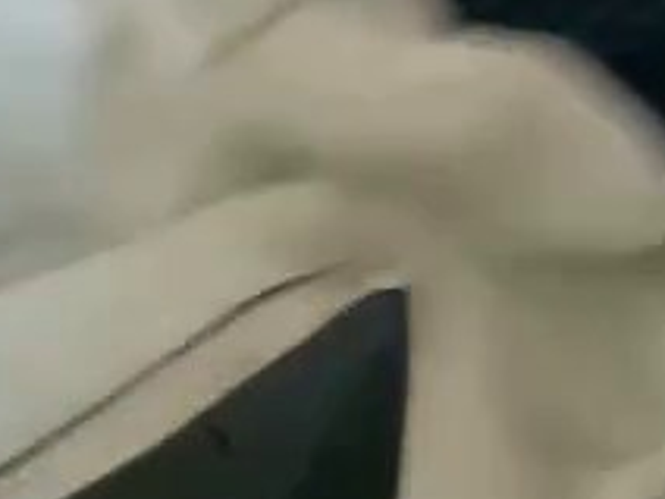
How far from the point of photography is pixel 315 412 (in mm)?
78

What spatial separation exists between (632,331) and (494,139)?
0.061m

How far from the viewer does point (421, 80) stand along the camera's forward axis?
0.278 meters

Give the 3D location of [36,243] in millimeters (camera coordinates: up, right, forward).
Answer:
(2, -75, 274)

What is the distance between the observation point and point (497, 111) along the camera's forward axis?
0.266 metres

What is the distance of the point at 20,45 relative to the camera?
276 millimetres

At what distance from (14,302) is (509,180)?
0.126 m

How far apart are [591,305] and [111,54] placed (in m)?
0.146

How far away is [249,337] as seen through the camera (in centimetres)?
25.7

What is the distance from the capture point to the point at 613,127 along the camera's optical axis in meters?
0.259

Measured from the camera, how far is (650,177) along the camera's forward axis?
0.253 meters

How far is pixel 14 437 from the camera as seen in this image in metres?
0.236

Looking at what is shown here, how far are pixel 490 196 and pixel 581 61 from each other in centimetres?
5.7

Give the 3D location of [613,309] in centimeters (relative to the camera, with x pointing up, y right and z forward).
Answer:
(-1.5, 7.2, 25.5)

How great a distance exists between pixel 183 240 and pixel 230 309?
2.6 cm

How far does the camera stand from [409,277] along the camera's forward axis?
270 millimetres

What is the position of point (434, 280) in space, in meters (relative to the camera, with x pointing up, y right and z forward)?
(-0.008, 0.028, 0.269)

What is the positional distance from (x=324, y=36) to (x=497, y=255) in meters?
0.084
